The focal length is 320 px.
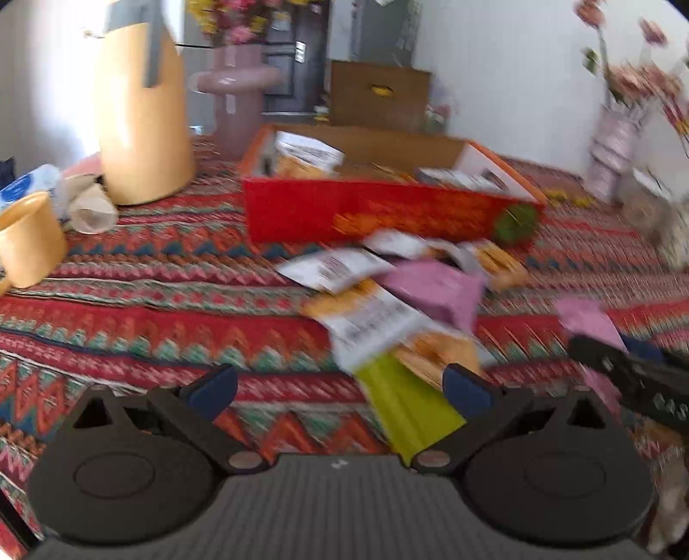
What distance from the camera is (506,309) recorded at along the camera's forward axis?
0.858 ft

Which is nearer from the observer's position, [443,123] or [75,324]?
[75,324]

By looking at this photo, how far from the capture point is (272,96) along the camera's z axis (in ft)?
13.040

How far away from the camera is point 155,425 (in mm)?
78

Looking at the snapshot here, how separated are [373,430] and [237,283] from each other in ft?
0.529

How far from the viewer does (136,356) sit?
193mm

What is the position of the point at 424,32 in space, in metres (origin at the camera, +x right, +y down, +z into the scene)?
(0.715, -2.175, 2.038)

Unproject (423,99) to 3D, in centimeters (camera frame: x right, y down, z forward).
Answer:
(31.8, -72.1, 105.7)

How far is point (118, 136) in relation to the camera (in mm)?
297

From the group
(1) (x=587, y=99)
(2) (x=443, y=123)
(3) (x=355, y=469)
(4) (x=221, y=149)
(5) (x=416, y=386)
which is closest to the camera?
(3) (x=355, y=469)

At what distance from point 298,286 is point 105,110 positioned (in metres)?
0.336

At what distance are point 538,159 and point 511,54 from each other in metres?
0.576

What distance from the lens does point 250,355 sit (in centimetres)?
20.7

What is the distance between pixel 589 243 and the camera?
387mm

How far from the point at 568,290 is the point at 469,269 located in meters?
0.134

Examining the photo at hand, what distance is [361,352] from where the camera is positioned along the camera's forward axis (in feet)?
0.607

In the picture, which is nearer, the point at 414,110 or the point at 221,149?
the point at 221,149

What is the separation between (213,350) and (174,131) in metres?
0.309

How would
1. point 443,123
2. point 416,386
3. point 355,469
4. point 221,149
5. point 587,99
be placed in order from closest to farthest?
point 355,469 < point 416,386 < point 221,149 < point 587,99 < point 443,123

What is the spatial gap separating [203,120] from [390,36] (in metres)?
1.960

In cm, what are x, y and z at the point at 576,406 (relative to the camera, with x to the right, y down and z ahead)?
(7.0, 3.5, 7.2)

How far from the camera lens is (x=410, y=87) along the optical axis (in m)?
1.039
